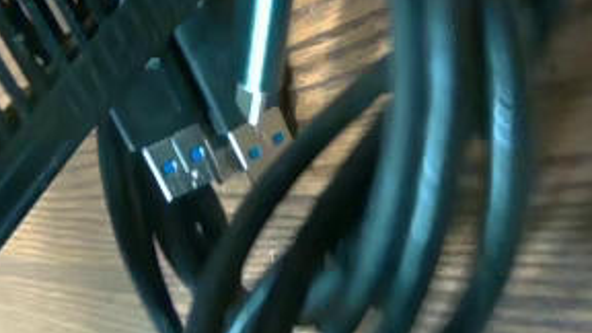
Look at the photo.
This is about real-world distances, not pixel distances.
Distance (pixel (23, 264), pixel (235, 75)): 227 millimetres
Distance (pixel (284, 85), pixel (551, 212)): 59 millimetres
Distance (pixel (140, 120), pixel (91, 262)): 131 millimetres
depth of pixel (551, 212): 103 millimetres
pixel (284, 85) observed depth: 140 millimetres
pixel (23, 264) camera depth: 311 millimetres
